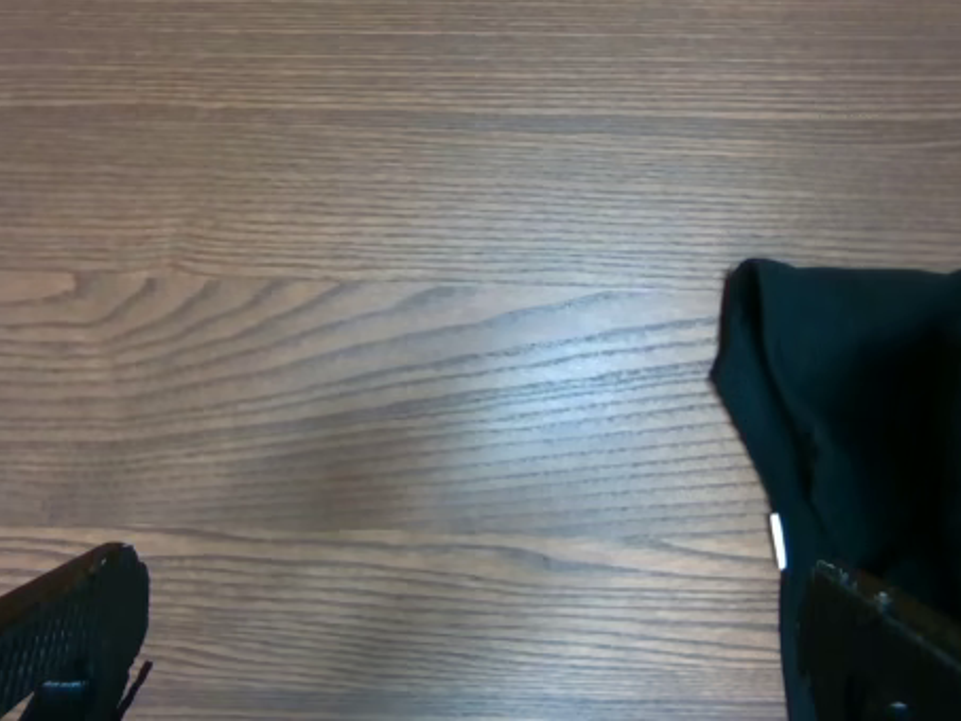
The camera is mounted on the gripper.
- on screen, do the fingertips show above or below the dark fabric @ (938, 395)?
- below
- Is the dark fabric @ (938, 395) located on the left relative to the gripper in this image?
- no
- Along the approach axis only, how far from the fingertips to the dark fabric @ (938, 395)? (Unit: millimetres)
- 214 mm
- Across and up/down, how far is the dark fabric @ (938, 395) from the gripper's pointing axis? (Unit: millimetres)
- right by 221 mm, then down by 96 mm
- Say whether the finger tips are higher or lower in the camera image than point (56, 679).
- higher
